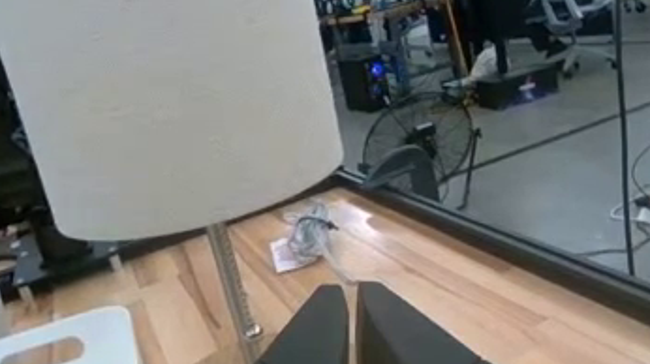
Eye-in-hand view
Prompt: Depth to pixel x=143, y=79, please.
Response: 24.4cm or so.

Prompt: Which is farther out, pixel x=472, y=100 or pixel x=510, y=359?
Response: Pixel x=472, y=100 is farther.

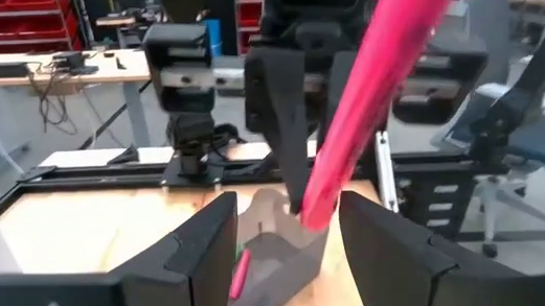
Prompt: Depth to pixel x=4, y=214, please.
Response: 63.0cm or so.

Prompt: Which is farther out, pixel x=122, y=140 or pixel x=284, y=143?
Response: Pixel x=122, y=140 is farther.

